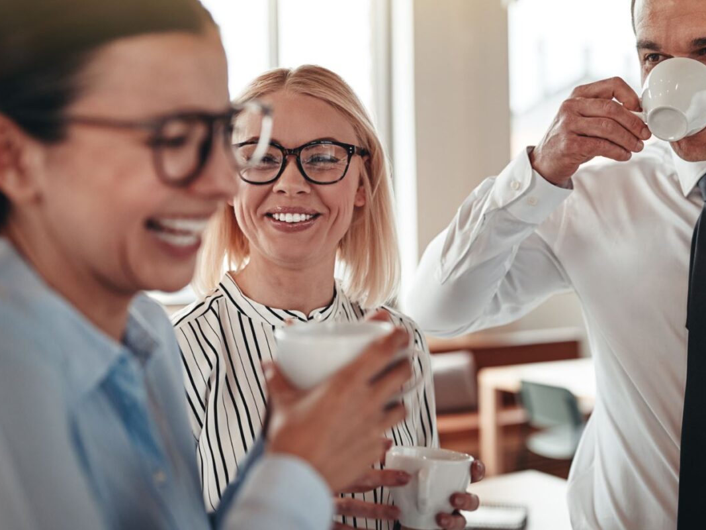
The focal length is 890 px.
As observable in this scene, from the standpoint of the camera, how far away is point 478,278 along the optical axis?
1831mm

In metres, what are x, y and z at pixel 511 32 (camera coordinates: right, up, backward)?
(1.24, 1.82, -6.86)

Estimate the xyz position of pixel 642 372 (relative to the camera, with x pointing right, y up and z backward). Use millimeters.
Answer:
(572, -213, -1714)

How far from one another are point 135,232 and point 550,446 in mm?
4503

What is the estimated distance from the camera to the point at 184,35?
84 cm

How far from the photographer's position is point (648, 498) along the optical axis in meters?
1.68

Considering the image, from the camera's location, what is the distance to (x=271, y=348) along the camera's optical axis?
1.56 metres

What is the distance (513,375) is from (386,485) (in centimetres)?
396

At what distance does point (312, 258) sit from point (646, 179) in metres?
0.76

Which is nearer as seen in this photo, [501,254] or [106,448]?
[106,448]

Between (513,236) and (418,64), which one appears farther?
(418,64)

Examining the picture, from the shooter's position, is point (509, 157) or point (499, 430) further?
point (509, 157)

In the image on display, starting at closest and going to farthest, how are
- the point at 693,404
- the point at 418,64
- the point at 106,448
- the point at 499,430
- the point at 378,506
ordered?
the point at 106,448 < the point at 378,506 < the point at 693,404 < the point at 499,430 < the point at 418,64

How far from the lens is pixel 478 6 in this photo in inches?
246

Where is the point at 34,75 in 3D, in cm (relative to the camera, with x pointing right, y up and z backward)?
(-27, 16, -78)

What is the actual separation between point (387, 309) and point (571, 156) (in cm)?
46

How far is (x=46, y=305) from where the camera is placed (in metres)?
0.78

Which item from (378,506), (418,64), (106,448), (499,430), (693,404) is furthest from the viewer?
(418,64)

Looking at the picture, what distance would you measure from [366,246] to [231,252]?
28 cm

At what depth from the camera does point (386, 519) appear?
48.8 inches

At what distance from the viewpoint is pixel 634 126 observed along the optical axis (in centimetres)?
154

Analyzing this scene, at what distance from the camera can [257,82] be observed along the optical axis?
169 cm

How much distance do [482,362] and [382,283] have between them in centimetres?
431
